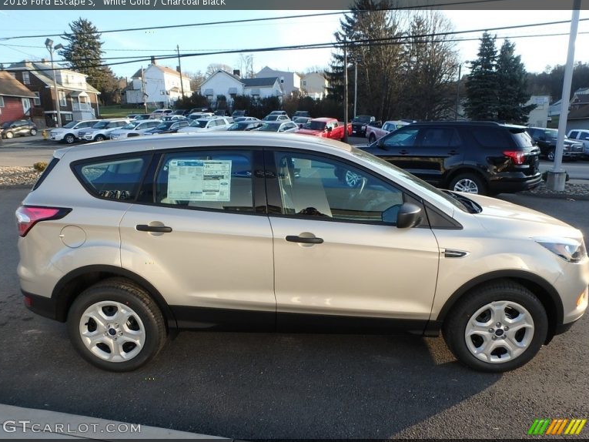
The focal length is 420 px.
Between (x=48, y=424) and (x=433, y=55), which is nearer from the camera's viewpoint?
(x=48, y=424)

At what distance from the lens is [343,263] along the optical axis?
115 inches

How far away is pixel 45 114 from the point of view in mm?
57152

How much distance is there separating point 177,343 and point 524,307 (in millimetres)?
2762

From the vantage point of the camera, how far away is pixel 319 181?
10.4 feet

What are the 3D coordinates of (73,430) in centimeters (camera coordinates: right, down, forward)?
(-131, 124, 247)

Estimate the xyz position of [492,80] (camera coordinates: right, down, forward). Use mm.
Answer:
(19404, -13773, 40681)

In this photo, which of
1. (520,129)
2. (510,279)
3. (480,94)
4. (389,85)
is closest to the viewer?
(510,279)

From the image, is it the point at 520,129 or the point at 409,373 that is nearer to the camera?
the point at 409,373

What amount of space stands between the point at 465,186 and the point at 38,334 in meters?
8.01

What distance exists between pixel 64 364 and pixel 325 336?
6.99 ft

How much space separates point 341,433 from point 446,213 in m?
1.63

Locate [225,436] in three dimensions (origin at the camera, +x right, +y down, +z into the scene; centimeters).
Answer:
(-42, 130, 251)

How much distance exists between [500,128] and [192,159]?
24.8 feet

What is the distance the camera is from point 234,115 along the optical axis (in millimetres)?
54799

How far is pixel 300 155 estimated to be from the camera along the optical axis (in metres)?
3.10

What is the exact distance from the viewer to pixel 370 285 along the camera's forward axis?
296cm

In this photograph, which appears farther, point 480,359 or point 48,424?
point 480,359

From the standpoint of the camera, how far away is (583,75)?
2742 inches

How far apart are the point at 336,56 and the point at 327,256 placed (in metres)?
58.8

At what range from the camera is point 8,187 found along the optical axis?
38.8 ft

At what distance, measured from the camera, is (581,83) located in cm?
7083

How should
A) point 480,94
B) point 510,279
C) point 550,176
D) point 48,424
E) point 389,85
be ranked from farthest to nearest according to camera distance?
point 389,85
point 480,94
point 550,176
point 510,279
point 48,424
